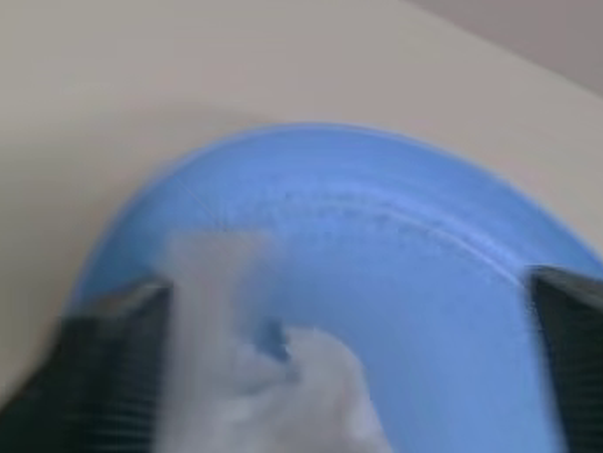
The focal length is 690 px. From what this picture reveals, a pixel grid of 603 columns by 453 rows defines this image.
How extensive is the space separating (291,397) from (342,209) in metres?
0.073

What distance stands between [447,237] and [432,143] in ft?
0.259

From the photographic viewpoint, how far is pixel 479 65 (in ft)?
1.211

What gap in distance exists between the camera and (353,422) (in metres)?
0.179

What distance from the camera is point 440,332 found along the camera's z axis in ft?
0.721

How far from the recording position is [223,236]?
199 mm

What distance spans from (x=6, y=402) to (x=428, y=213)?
18.3 cm

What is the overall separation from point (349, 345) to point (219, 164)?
6.4 centimetres

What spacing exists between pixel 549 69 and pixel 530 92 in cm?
4.0

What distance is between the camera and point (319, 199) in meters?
0.223

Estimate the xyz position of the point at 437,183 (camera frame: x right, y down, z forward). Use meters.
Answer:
(0.046, -0.014, 0.236)

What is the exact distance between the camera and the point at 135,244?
0.572 ft

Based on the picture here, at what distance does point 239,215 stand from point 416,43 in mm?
191

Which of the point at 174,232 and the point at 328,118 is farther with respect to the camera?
the point at 328,118

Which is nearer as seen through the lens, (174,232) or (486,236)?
(174,232)

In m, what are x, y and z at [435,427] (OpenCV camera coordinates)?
(0.037, 0.056, 0.191)

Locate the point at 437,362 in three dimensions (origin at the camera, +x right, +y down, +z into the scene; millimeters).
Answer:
(42, 42, 211)

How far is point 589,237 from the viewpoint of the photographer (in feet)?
0.995

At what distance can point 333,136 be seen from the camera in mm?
221

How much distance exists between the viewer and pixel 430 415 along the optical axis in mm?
194
